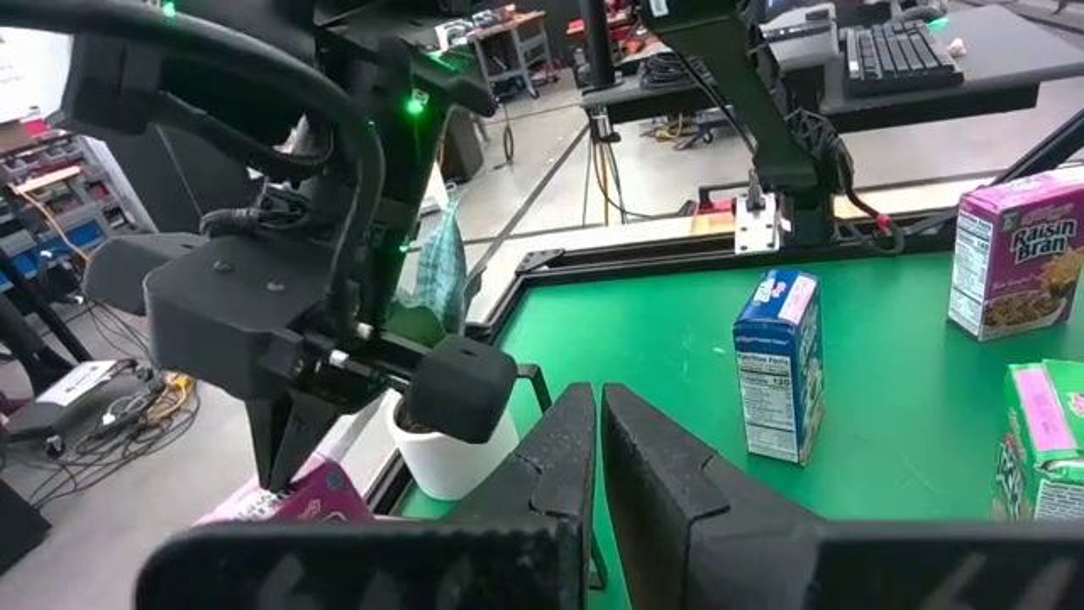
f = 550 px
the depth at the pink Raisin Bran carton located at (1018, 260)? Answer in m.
The pink Raisin Bran carton located at (1018, 260) has a depth from the camera of 0.420 metres.
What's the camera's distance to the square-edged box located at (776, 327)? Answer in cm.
Looking through the camera, the square-edged box located at (776, 327) is about 35.0 centimetres away.
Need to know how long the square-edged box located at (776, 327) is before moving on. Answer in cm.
From one end to the other, the square-edged box located at (776, 327) is roughly 13.7 centimetres.
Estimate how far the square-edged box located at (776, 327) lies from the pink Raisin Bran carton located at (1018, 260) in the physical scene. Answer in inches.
Between the pink Raisin Bran carton located at (1018, 260) and the square-edged box located at (776, 327), the distance is 9.3 inches.
